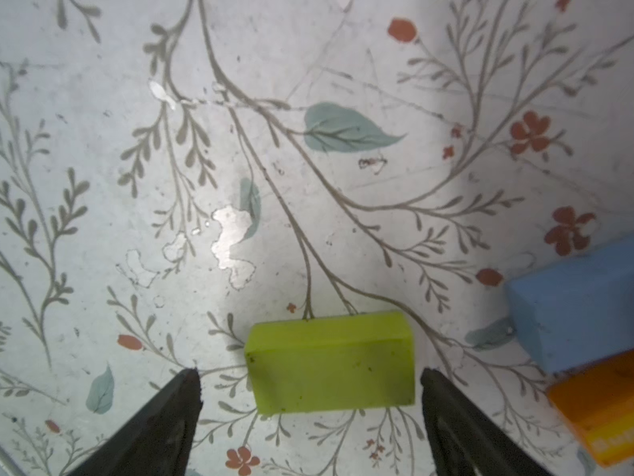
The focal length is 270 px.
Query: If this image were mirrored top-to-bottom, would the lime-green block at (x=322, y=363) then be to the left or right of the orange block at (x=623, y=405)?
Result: left
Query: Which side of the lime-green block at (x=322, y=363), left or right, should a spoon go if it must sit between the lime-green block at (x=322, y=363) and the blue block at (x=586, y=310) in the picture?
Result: right
